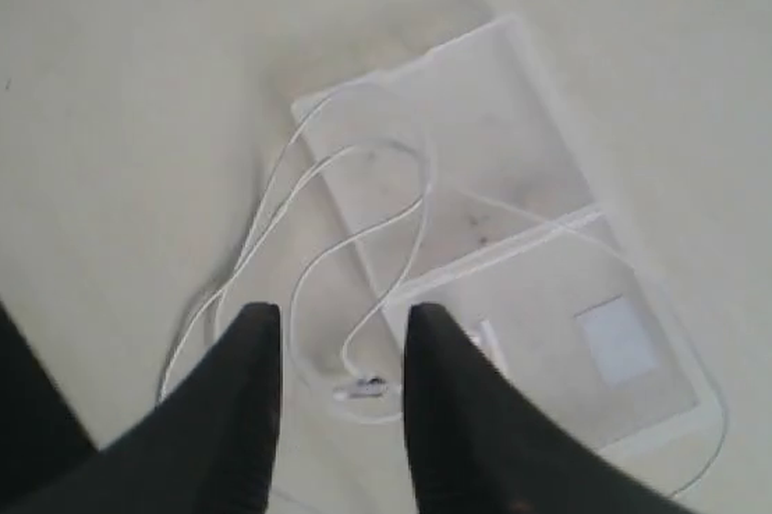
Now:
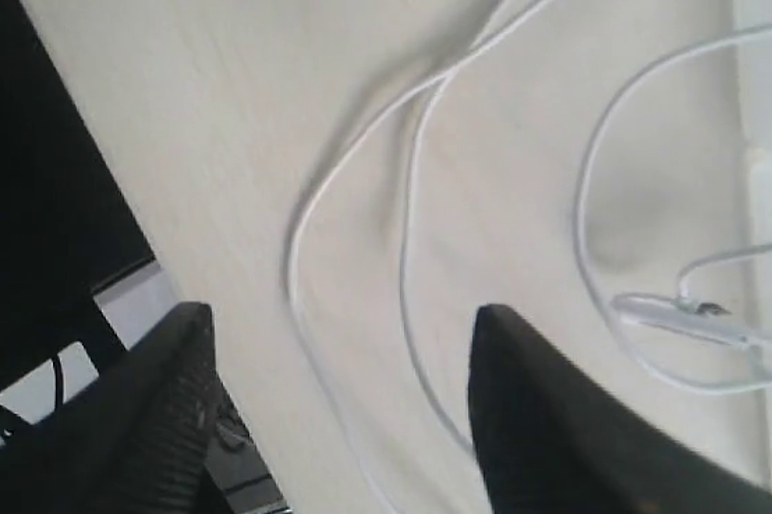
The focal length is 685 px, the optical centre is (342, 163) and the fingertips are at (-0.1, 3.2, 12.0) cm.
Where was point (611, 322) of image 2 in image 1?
[331, 403]
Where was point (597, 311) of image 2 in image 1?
[323, 398]
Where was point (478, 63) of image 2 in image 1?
[239, 278]
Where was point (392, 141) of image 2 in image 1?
[204, 329]
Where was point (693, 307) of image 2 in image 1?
[365, 381]
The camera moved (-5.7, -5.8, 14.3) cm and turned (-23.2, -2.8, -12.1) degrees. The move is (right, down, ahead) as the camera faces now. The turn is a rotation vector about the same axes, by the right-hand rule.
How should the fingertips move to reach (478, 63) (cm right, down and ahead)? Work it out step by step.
Match in image 1: (239, 278)
Lens distortion: small
With the camera's turn undone = (239, 278) rotated by (23.2, 2.8, 12.1) degrees = (279, -23)
Disparity in x = 279 - 478 = -199 px
Pixels from centre = 279 - 342 = -63 px
Depth = (focal length × move right - pixels from centre × move ahead) / disparity = (685 × (-5.7) - (-63) × 14.3) / (-199) = (-3904.5 - (-900.9)) / (-199) = -3003.6 / (-199) = 15.1 cm
Right of the camera = (x - centre x) × depth / focal length = (478 - 342) × 15.1 / 685 = 3.0 cm
Down from the camera = (y - centre y) × depth / focal length = (63 - 163) × 15.1 / 685 = -2.2 cm
Offset = (right, down, depth) - fingertips = (3.0, -2.2, 15.1) - (-0.1, 3.2, 12.0) = (3.1, -5.4, 3.1) cm
Would the fingertips close on that exact spot? no
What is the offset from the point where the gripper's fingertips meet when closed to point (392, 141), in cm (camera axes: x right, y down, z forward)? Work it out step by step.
Match in image 1: (204, 329)
Lens distortion: small
With the camera's turn undone = (204, 329) rotated by (23.2, 2.8, 12.1) degrees = (238, 20)
Disparity in x = 238 - 392 = -154 px
Pixels from centre = 238 - 342 = -104 px
Depth = (focal length × move right - pixels from centre × move ahead) / disparity = (685 × (-5.7) - (-104) × 14.3) / (-154) = (-3904.5 - (-1487.2)) / (-154) = -2417.3 / (-154) = 15.7 cm
Right of the camera = (x - centre x) × depth / focal length = (392 - 342) × 15.7 / 685 = 1.1 cm
Down from the camera = (y - centre y) × depth / focal length = (141 - 163) × 15.7 / 685 = -0.5 cm
Offset = (right, down, depth) - fingertips = (1.1, -0.5, 15.7) - (-0.1, 3.2, 12.0) = (1.2, -3.7, 3.7) cm
Would the fingertips close on that exact spot? no
